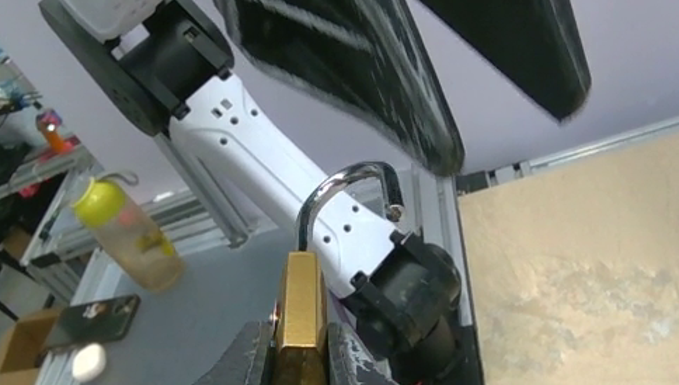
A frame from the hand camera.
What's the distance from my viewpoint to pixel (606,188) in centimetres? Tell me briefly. Approximately 64.1 cm.
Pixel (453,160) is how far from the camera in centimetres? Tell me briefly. Depth: 15.1 cm.
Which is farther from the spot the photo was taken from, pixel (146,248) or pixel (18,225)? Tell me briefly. That's pixel (18,225).
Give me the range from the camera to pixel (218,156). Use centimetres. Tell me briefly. Around 47.5 cm.
